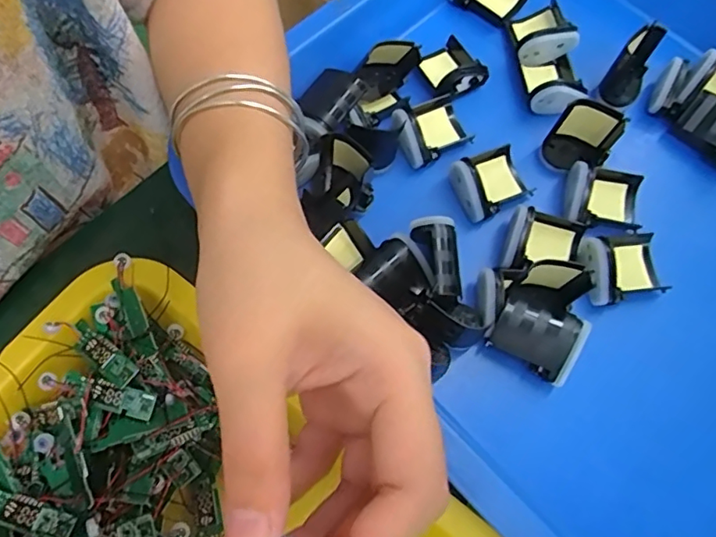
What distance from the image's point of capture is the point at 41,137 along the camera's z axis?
23.7 cm

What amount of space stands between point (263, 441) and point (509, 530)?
13.6 cm

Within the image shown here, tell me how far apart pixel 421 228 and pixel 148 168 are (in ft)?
0.607

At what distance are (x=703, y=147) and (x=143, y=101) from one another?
321mm

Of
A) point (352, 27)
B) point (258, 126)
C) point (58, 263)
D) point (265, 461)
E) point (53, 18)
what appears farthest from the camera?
point (352, 27)

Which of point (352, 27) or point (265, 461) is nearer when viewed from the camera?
point (265, 461)

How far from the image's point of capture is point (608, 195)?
323 millimetres

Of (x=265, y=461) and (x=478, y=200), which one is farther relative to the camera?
(x=478, y=200)

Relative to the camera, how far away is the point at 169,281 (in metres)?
0.261

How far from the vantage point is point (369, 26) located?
1.178ft

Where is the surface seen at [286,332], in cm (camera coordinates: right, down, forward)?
(-2.0, 1.8, 15.3)

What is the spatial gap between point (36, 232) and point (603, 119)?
0.304 m

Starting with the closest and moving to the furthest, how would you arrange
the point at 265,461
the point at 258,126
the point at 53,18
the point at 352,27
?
the point at 265,461
the point at 258,126
the point at 53,18
the point at 352,27

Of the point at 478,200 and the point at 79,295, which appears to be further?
the point at 478,200

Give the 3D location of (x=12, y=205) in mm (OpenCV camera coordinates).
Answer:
(-158, -29, 239)

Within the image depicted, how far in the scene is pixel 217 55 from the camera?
0.251 metres

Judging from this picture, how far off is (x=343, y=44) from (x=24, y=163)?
212 mm

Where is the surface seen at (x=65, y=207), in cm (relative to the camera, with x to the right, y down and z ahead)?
(-15.1, -3.1, 27.2)

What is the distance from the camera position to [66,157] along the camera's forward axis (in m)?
0.259

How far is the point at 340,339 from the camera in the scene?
152 mm

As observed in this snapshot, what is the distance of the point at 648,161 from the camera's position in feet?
1.140

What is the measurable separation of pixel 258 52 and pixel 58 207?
0.127m

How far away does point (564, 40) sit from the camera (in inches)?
13.20
